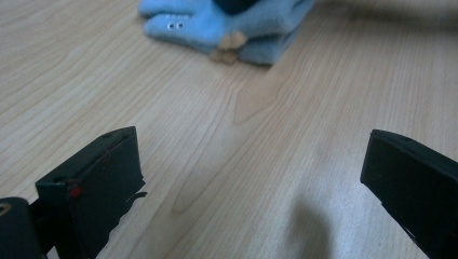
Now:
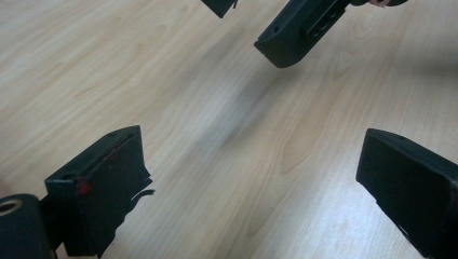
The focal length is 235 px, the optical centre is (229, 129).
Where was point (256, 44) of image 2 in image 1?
moved
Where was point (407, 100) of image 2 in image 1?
[396, 45]
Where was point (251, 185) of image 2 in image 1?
[184, 141]
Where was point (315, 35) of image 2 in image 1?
moved
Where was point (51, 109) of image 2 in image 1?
out of view
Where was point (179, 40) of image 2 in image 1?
out of view
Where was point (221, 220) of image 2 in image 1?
hidden
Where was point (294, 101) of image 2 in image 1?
hidden
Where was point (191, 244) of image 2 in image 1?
hidden
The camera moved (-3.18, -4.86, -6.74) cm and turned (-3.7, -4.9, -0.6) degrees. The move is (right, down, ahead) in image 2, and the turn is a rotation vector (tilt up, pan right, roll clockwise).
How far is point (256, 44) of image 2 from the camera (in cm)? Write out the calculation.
Same point in image 1: it moved, so can't triangulate
Depth ≈ 10.9 cm
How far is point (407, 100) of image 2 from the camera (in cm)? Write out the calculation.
Same point in image 1: (396, 45)
Lens distortion: small
With the camera's turn undone = (396, 45) rotated by (3.7, 4.9, 0.6) degrees = (435, 23)
Shift in y = 23 − 100 = -77 px
Pixels from centre = 23 − 129 = -106 px
Depth = (focal length × move down − pixels from centre × move ahead) ÷ shift = (235 × (-4.86) − (-106) × (-6.74)) ÷ (-77) = (-1142.1 − 714.44) ÷ (-77) = -1856.54 ÷ (-77) = 24.1 cm
